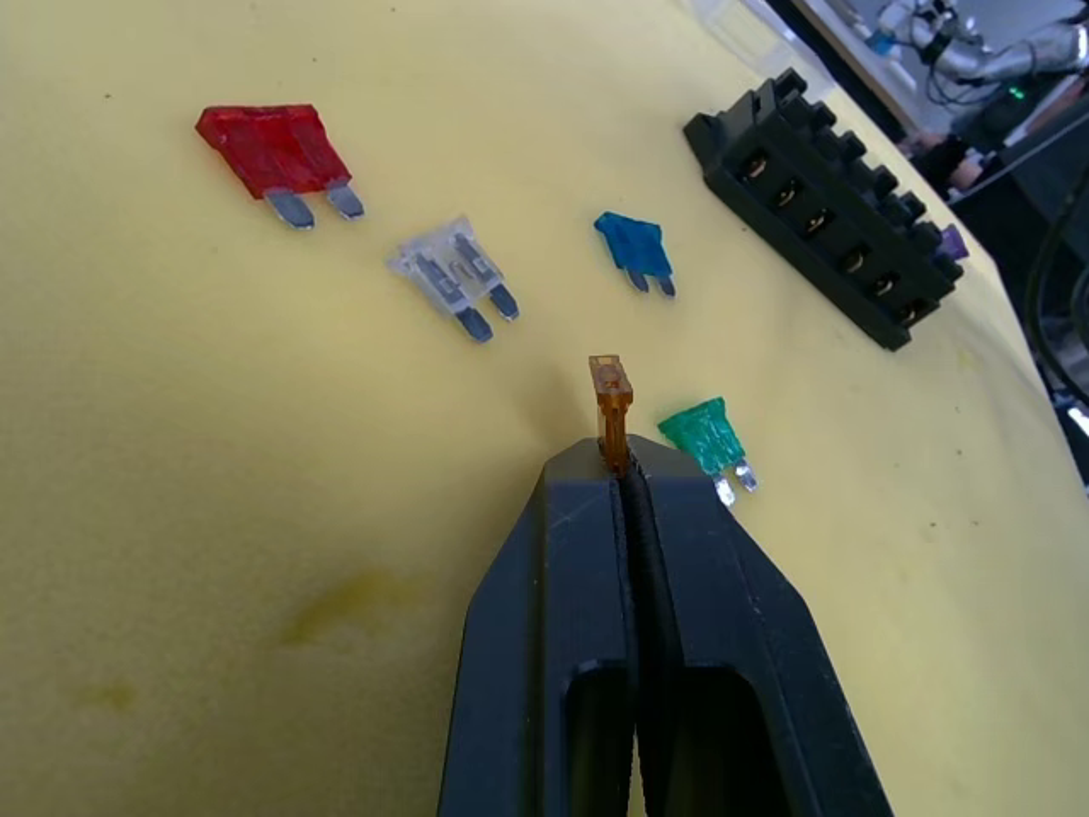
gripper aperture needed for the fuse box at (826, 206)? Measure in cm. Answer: 4.0 cm.
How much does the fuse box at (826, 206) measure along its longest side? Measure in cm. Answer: 10.3 cm.
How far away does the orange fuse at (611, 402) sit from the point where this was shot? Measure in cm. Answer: 10.5 cm.
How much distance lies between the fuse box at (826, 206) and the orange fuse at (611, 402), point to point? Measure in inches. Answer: 6.3 in.
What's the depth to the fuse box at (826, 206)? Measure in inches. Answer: 8.8 in.
